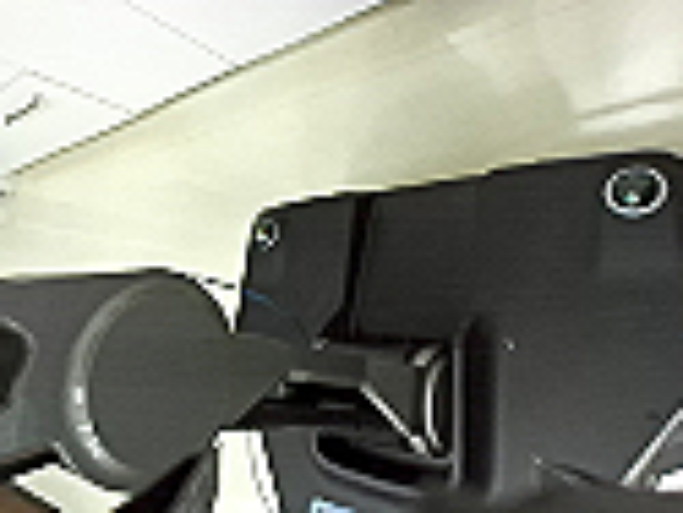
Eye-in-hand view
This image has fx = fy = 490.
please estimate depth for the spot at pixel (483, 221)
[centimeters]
Approx. 63.2 cm
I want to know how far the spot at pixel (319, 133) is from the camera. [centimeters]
Approx. 116.4 cm
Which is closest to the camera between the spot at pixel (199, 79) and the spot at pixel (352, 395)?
The spot at pixel (352, 395)
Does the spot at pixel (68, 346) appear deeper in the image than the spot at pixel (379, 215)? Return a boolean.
False
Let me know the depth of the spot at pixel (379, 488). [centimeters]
Approx. 64.2 cm
